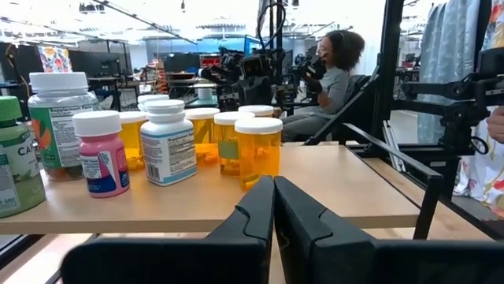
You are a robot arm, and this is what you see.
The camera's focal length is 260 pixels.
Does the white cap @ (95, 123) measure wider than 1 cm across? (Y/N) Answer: Y
